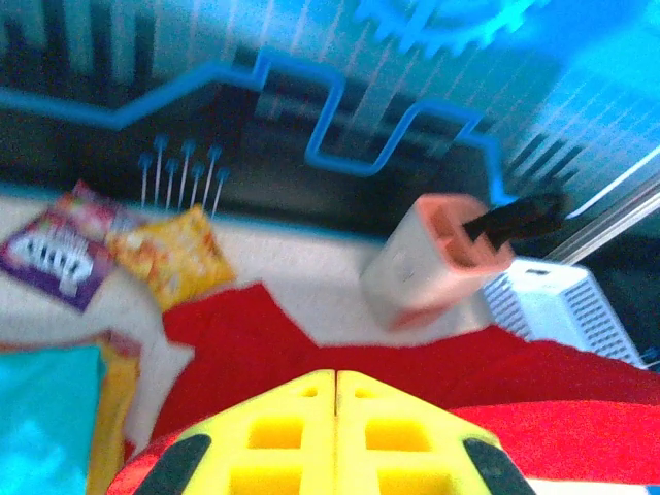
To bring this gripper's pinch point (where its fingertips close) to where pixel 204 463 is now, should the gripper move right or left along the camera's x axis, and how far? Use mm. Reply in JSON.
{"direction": "left", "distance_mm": 19}

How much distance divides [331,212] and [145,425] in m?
0.43

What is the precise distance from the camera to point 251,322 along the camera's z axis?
57.4 centimetres

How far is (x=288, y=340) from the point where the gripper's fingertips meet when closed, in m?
0.50

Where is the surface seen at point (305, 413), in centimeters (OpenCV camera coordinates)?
(-0.4, 3.0, 7.1)

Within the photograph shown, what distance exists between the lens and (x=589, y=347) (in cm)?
82.3

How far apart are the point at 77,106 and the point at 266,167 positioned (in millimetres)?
255

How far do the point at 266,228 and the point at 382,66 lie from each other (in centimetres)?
32.8

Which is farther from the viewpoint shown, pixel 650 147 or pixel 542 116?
pixel 650 147

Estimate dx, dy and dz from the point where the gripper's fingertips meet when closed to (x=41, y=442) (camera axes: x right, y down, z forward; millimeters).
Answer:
(-255, 138, 257)

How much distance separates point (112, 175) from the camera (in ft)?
1.93

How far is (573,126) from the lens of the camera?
0.63 meters

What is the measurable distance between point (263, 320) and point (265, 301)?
2.9cm

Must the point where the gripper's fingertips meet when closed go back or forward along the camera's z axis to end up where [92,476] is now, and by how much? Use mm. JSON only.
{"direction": "forward", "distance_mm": 278}

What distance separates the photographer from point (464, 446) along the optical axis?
61 millimetres

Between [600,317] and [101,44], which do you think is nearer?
[101,44]

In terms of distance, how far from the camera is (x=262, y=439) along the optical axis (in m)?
0.07

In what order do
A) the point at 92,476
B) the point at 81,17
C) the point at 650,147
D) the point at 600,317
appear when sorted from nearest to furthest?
1. the point at 92,476
2. the point at 81,17
3. the point at 650,147
4. the point at 600,317

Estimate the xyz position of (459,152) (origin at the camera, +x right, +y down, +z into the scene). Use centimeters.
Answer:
(20.9, -15.3, 64.8)

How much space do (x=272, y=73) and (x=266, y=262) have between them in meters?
0.29

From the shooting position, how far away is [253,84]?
0.51 meters

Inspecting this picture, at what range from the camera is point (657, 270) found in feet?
2.49

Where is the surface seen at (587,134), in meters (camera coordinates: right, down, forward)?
(0.420, -0.183, 0.648)

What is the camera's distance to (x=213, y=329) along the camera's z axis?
1.782ft

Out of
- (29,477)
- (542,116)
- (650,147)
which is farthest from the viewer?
(650,147)

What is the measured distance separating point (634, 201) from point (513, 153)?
1.062ft

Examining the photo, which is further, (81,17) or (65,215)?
(65,215)
